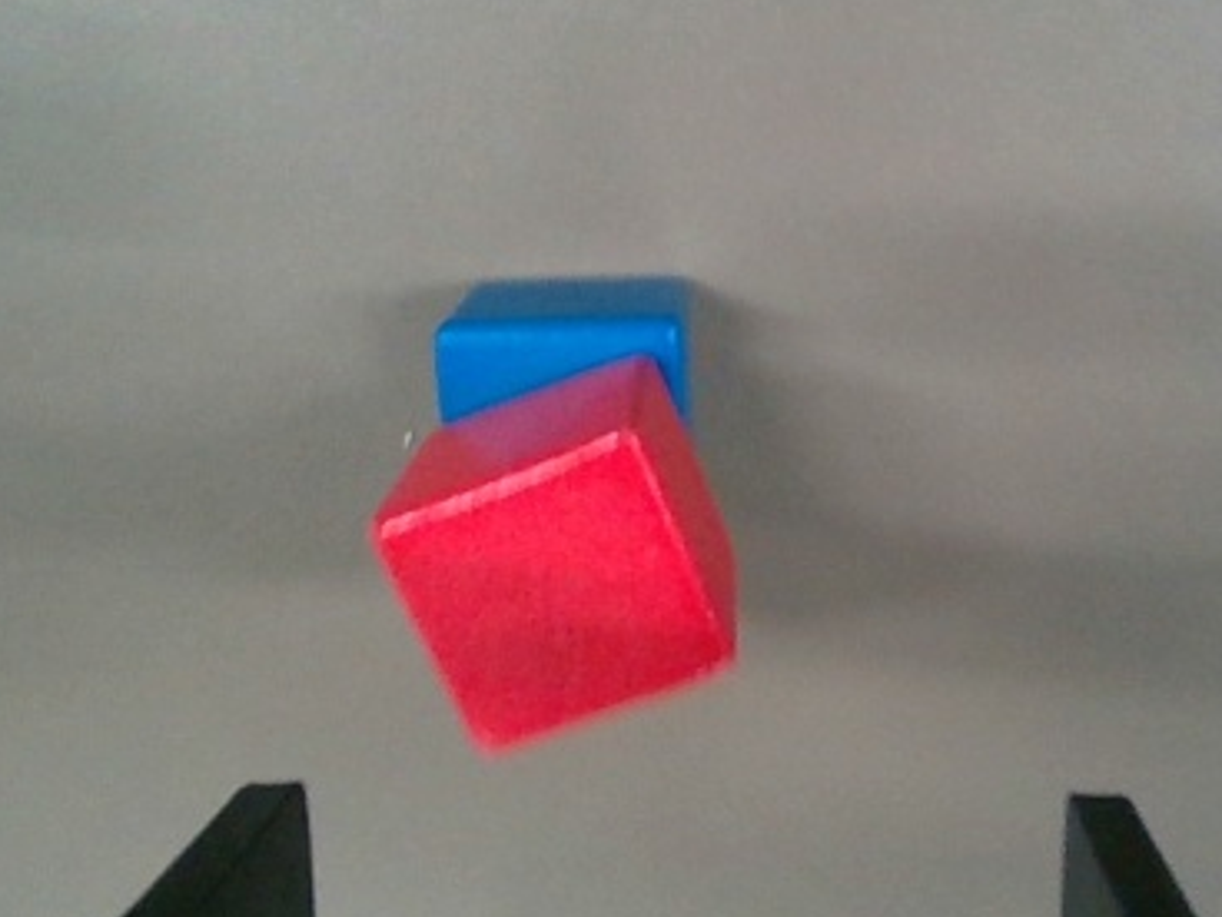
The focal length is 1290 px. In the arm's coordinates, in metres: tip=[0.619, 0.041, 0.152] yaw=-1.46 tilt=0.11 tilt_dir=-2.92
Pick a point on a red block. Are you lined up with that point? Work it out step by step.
Red block: at (556, 596)
Going straight down, the gripper lands at: (715, 620)
Error right in the image ≈ -0.027 m
Error up in the image ≈ 0.006 m
Image right, in the arm's axes = (cos(yaw), sin(yaw)) = (cos(-1.46), sin(-1.46)) = (0.111, -0.994)
Image up, in the arm's axes = (-sin(yaw), cos(yaw)) = (0.994, 0.111)
Move = error right · image right + error up · image up = -0.027 · (0.111, -0.994) + 0.006 · (0.994, 0.111) = (0.003, 0.028) m
Goal = tip + move = (0.619, 0.041) + (0.003, 0.028) = (0.622, 0.069) m
Distance to move = √(0.003² + 0.028²) = 0.028 m
Lined up (within 0.02 m)? 0.028 ≥ 0.02, so no
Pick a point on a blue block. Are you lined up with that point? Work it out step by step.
Blue block: at (572, 343)
Going straight down, the gripper lands at: (715, 620)
Error right in the image ≈ -0.029 m
Error up in the image ≈ 0.040 m
Image right, in the arm's axes = (cos(yaw), sin(yaw)) = (cos(-1.46), sin(-1.46)) = (0.111, -0.994)
Image up, in the arm's axes = (-sin(yaw), cos(yaw)) = (0.994, 0.111)
Move = error right · image right + error up · image up = -0.029 · (0.111, -0.994) + 0.040 · (0.994, 0.111) = (0.037, 0.033) m
Goal = tip + move = (0.619, 0.041) + (0.037, 0.033) = (0.656, 0.074) m
Distance to move = √(0.037² + 0.033²) = 0.050 m
Lined up (within 0.02 m)? 0.050 ≥ 0.02, so no
